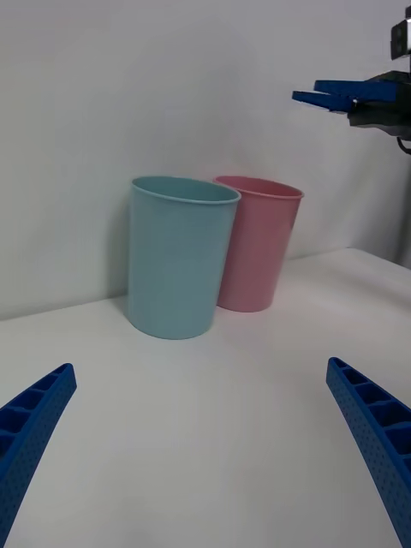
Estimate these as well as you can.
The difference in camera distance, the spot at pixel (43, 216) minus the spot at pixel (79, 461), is 175 mm.
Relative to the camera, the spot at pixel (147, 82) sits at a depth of 502 mm.
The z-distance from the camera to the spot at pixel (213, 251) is 461 mm.
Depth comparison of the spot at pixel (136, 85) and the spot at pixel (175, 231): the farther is the spot at pixel (136, 85).
